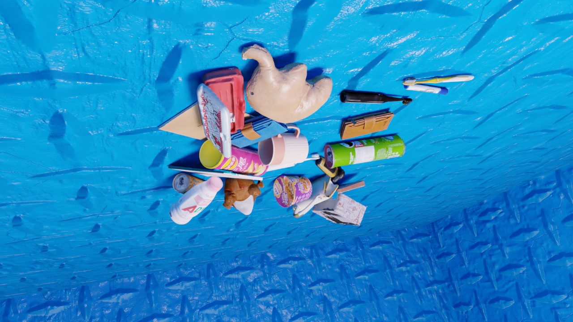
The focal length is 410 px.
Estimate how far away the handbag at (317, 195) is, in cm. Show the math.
Edges: (293, 213), (338, 185)
True span parallel to the image plane: about 19.0 cm
Span in pixels = sqrt((338 - 293)^2 + (213 - 185)^2) = 53 px
Distance from the camera = focal length * true span / span in pixels = 410 * 19.0 / 53 = 147.0 cm
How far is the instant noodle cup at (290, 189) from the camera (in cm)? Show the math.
Edges: (273, 190), (312, 190)
True span parallel to the image plane: about 13.5 cm
Span in pixels = 312 - 273 = 39 px
Distance from the camera = focal length * true span / span in pixels = 410 * 13.5 / 39 = 141.9 cm
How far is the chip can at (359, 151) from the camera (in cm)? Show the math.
Edges: (324, 156), (404, 145)
True span parallel to the image plane: about 24.4 cm
Span in pixels = sqrt((404 - 324)^2 + (156 - 145)^2) = 81 px
Distance from the camera = focal length * true span / span in pixels = 410 * 24.4 / 81 = 123.5 cm
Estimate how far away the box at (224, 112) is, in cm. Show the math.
Edges: (218, 69), (226, 157)
True span parallel to the image plane: about 17.3 cm
Span in pixels = sqrt((226 - 218)^2 + (157 - 69)^2) = 88 px
Distance from the camera = focal length * true span / span in pixels = 410 * 17.3 / 88 = 80.6 cm
